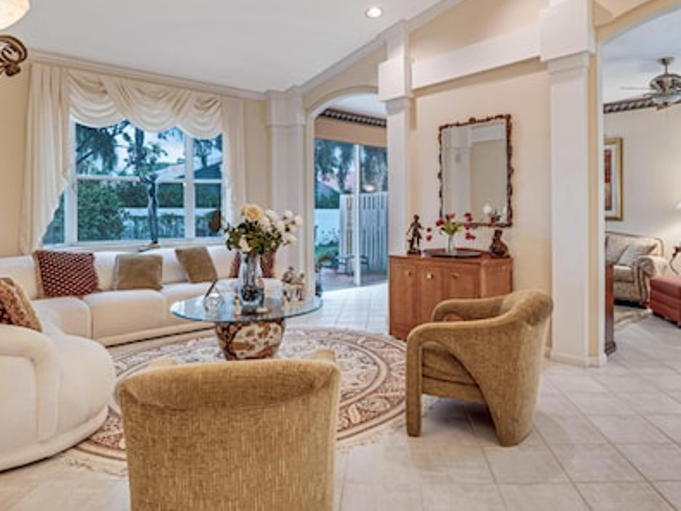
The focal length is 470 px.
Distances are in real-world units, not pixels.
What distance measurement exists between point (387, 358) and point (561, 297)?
1467mm

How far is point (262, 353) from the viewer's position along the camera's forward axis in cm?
334

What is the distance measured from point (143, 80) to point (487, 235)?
4240 mm

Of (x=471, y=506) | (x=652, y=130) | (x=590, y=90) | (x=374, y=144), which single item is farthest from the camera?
(x=374, y=144)

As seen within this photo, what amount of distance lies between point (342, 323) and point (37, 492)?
3.24 m

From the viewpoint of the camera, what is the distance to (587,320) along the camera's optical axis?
347cm

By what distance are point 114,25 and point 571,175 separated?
4195 mm

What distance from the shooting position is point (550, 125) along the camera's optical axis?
140 inches

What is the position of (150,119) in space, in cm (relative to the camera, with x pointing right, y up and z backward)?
(-215, 158, -552)

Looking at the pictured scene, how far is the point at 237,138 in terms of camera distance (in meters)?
6.18

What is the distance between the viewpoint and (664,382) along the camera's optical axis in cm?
321

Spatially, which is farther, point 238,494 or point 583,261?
point 583,261

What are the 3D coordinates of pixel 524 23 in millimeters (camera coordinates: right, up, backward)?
(1545, 1938, -3662)

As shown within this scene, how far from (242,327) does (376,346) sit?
143cm

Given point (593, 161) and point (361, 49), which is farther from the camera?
point (361, 49)

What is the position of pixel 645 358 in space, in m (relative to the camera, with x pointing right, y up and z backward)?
(2.53, -0.84, -3.74)

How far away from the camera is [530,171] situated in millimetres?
3821

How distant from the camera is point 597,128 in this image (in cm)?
334

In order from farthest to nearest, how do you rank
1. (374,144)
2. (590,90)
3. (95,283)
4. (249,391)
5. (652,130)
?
1. (374,144)
2. (652,130)
3. (95,283)
4. (590,90)
5. (249,391)

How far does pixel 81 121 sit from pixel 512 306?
4.79m

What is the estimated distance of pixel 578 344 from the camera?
3525mm

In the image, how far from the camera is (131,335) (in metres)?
4.52

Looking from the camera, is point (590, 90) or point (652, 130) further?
point (652, 130)
